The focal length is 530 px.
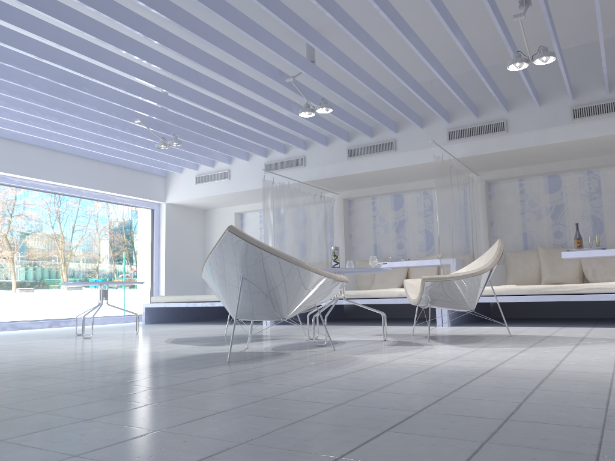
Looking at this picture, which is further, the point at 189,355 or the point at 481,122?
the point at 481,122

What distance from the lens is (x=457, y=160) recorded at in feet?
21.5

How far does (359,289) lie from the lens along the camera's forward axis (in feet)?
26.3

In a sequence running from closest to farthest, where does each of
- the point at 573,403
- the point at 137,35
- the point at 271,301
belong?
the point at 573,403
the point at 271,301
the point at 137,35

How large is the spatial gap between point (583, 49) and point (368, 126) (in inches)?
104

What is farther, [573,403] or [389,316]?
[389,316]

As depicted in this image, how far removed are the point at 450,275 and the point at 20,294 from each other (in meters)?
7.51

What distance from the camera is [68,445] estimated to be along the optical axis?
4.20 feet

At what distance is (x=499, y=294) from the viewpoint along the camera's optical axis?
206 inches

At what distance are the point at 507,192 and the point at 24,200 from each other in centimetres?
761

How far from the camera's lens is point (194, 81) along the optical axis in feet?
17.3

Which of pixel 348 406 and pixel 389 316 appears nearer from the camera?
pixel 348 406

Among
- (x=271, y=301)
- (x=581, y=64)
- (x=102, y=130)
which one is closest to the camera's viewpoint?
(x=271, y=301)

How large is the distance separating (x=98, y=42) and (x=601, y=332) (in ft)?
18.3

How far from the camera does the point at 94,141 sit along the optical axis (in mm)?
7119

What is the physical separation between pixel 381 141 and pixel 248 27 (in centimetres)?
321

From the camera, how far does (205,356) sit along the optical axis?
322cm

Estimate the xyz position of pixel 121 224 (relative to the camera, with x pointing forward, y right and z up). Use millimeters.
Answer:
(10495, -3663, 124)

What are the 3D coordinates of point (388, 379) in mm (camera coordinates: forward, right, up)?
(2176, 332, -607)

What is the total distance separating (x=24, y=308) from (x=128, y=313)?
2125 millimetres

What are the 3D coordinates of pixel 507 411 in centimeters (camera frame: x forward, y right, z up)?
(153, 57, -52)

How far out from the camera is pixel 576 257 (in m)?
5.61

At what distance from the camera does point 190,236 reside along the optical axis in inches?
377
